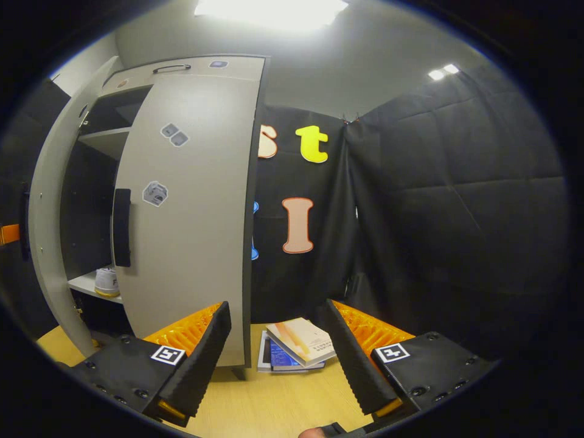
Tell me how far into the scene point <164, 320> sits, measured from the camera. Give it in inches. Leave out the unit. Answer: 10.8
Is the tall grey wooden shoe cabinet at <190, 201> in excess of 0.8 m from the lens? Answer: No.
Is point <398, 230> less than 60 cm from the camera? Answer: No.
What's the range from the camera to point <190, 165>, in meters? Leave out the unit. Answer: 0.300
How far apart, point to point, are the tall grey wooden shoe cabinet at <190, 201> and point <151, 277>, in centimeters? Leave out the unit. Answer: 18.0
